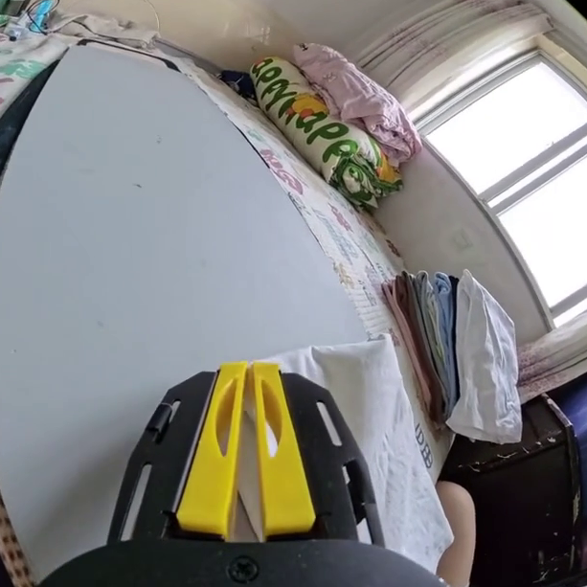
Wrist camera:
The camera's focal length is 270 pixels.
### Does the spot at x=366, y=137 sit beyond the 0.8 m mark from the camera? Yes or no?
Yes.

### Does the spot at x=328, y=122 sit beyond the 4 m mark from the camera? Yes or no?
No.

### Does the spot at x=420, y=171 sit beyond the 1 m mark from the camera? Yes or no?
Yes.

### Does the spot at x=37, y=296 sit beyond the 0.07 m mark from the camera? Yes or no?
Yes.

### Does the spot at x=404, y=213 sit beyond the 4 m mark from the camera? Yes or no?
No.

